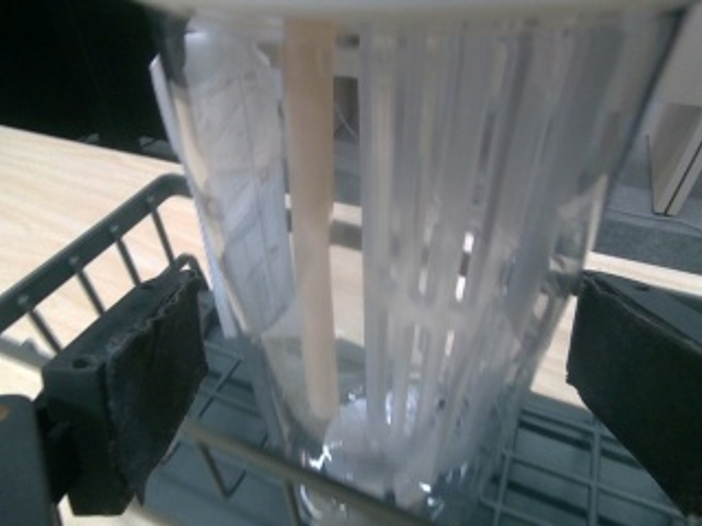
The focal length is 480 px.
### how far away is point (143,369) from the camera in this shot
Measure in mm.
72 mm

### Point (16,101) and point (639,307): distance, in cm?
139.0 cm

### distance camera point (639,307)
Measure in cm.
8.0 cm

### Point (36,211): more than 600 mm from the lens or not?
no

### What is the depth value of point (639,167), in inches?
64.4 in

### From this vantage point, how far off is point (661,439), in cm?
7.4 cm

